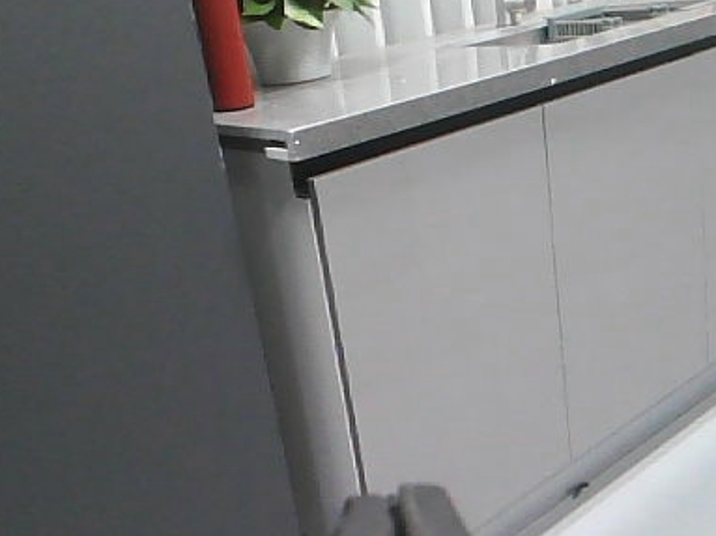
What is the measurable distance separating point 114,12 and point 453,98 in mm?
526

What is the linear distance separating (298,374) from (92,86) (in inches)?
20.67

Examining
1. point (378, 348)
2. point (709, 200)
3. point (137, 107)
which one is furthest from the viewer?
point (709, 200)

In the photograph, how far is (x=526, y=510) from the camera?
151.3 centimetres

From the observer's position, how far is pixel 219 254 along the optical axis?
101.6cm

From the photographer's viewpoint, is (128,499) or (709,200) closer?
(128,499)

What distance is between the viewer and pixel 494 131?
1385 mm

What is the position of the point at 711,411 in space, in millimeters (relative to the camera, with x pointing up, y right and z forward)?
(-276, 678, 1726)

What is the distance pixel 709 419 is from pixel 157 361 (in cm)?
114.4

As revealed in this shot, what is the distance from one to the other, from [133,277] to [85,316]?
0.06 meters

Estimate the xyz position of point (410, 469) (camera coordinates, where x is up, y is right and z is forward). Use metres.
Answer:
(-0.292, 0.076, 1.312)

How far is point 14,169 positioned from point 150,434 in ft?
1.03

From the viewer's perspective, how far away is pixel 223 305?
3.392 ft

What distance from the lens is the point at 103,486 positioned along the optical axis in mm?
962

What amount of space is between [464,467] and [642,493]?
0.34m

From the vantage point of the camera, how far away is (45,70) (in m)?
0.86

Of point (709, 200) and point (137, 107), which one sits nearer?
point (137, 107)

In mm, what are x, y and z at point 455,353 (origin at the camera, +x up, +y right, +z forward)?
(-129, 146, 1363)

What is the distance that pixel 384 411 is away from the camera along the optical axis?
4.208ft

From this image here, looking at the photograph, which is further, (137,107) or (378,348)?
(378,348)

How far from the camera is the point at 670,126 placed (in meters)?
1.67

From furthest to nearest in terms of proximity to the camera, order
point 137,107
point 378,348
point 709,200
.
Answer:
point 709,200 → point 378,348 → point 137,107

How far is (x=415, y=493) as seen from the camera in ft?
0.36
